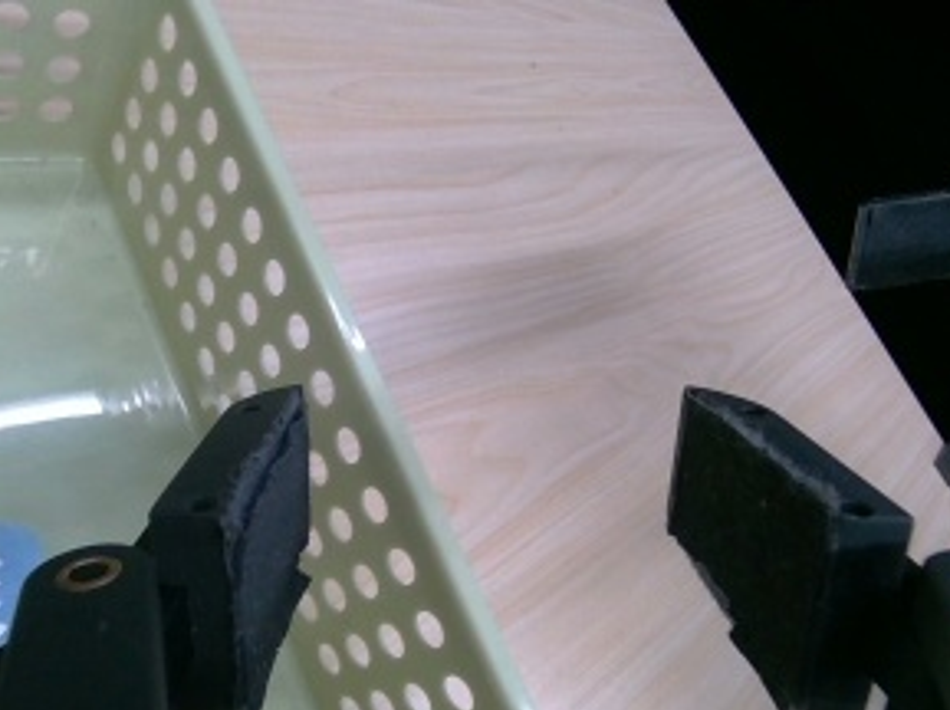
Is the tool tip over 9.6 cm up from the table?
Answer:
yes
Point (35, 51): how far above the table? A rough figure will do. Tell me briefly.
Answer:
Its height is 4 cm.
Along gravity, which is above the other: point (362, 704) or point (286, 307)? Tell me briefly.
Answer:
Point (286, 307) is higher.
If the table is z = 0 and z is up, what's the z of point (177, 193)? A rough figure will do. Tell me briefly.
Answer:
It's 5 cm up.
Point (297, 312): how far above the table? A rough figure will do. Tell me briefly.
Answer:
It's 7 cm up.
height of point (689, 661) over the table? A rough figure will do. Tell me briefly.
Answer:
Its height is 0 cm.
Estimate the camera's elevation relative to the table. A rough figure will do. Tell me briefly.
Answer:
It's 21 cm up.
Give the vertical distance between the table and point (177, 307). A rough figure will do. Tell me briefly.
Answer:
It's 2 cm up.
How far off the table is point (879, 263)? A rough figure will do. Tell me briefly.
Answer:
Its height is 14 cm.
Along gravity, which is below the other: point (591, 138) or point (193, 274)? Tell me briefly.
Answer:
It's point (591, 138).
